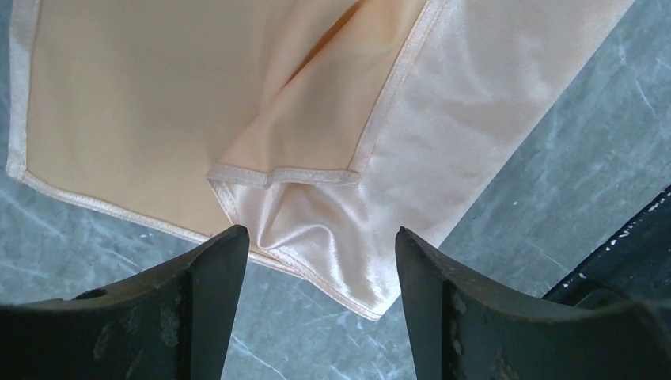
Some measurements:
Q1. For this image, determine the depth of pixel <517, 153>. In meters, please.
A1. 0.196 m

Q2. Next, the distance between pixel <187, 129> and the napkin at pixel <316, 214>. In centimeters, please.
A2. 8.3 cm

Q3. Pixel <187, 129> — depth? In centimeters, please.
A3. 17.4 cm

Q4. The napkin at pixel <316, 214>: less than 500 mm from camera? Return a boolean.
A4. True

